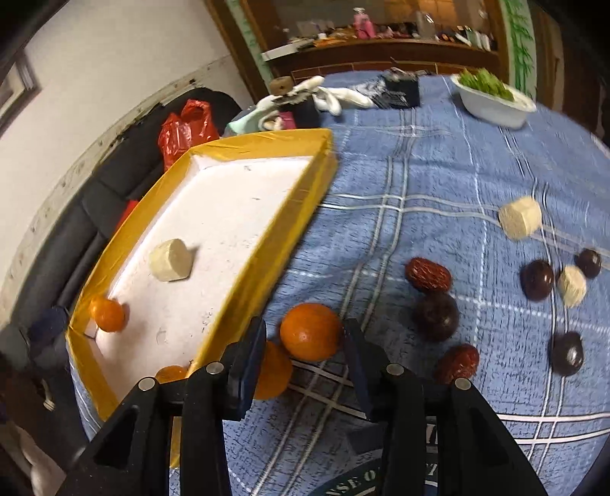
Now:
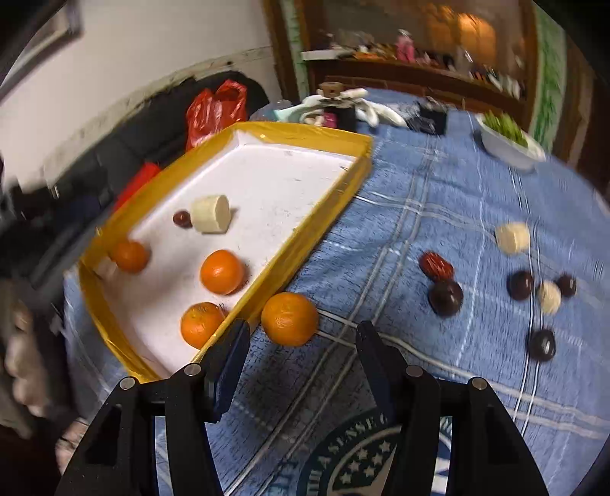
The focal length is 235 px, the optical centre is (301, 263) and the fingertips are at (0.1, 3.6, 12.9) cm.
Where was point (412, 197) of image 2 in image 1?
[389, 191]
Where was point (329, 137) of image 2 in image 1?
[283, 140]
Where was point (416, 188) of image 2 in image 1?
[394, 177]
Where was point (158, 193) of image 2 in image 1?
[127, 243]
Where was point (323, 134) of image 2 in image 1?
[277, 138]
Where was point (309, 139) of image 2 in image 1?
[263, 147]
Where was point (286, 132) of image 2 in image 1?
[239, 146]
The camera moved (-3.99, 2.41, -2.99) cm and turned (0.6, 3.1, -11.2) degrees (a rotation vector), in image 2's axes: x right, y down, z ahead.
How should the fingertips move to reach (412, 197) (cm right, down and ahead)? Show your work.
Match in image 1: (389, 191)
Lens distortion: too large to triangulate
Depth: about 21.8 cm
Right of the camera: about 11.6 cm
Down from the camera: about -6.8 cm
Offset = (right, down, depth) - fingertips = (11.6, -6.8, 21.8) - (0.1, 3.6, 12.9) = (11.5, -10.4, 8.9) cm
Between the fingers? no
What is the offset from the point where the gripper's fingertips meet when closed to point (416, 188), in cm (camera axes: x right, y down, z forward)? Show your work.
Match in image 1: (394, 177)
Lens distortion: too large to triangulate
Depth: about 22.6 cm
Right of the camera: about 12.7 cm
Down from the camera: about -8.3 cm
Offset = (right, down, depth) - fingertips = (12.7, -8.3, 22.6) - (0.1, 3.6, 12.9) = (12.6, -11.9, 9.7) cm
Between the fingers? no
